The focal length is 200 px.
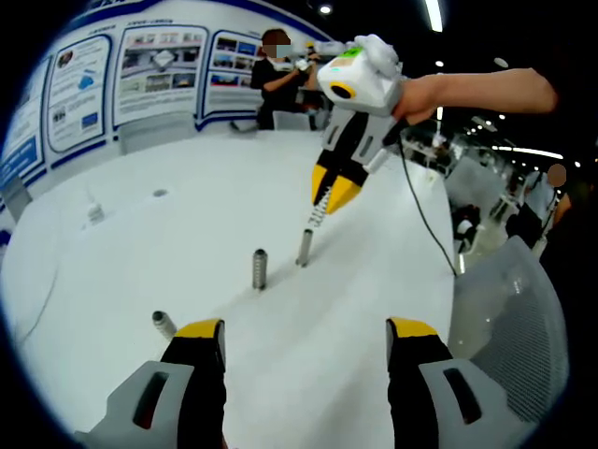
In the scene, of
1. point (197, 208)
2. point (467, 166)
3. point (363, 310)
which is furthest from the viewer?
point (467, 166)

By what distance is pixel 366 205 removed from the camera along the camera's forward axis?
476 millimetres

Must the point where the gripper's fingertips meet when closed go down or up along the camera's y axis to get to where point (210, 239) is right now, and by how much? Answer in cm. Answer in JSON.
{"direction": "up", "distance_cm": 4.2}

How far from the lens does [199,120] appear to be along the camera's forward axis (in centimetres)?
173.2

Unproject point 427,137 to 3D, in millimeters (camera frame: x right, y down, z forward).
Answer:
(3184, -2343, 3928)

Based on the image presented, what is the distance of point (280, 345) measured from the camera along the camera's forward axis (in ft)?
0.57

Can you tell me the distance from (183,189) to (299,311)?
0.37 metres

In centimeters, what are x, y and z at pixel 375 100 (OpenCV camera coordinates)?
(6.8, -11.9, 14.8)

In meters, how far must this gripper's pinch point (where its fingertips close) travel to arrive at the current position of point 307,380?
0.09

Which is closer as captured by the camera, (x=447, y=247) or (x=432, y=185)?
(x=447, y=247)

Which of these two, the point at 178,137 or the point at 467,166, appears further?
the point at 467,166

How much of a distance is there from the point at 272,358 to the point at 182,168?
1.824 feet

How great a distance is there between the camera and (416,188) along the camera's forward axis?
0.72 meters

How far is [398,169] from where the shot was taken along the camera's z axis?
3.109 ft

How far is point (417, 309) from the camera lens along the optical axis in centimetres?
23.2

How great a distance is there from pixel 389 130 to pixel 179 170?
1.779ft

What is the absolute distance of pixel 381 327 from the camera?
0.20 m

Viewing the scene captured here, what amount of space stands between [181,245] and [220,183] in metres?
0.23

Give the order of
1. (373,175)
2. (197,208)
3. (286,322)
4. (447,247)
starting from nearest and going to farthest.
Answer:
(286,322) < (197,208) < (447,247) < (373,175)

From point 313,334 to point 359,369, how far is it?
6.4 centimetres

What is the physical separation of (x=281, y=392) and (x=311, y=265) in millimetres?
175

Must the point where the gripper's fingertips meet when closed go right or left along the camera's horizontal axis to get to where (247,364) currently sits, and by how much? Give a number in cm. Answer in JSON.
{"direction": "left", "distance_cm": 5.6}

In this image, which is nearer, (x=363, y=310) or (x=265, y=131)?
(x=363, y=310)

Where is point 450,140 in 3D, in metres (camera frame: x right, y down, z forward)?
(3.715, -2.210, 3.573)

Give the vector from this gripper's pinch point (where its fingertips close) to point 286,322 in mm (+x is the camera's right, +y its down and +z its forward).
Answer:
(-21, 42, 83)

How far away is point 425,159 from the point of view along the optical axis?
4.18m

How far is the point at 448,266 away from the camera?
12.73 inches
